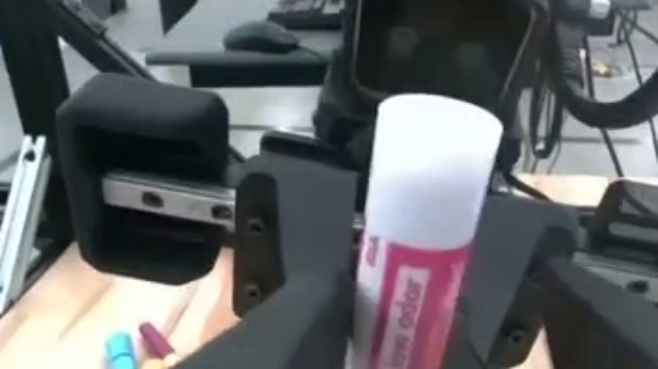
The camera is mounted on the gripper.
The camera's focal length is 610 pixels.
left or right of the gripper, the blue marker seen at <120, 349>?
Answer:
Left
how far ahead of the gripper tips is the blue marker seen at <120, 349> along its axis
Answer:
9.9 in
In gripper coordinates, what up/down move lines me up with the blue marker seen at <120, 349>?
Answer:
Down by 8.1 in
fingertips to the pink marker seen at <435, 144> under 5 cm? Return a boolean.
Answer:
True
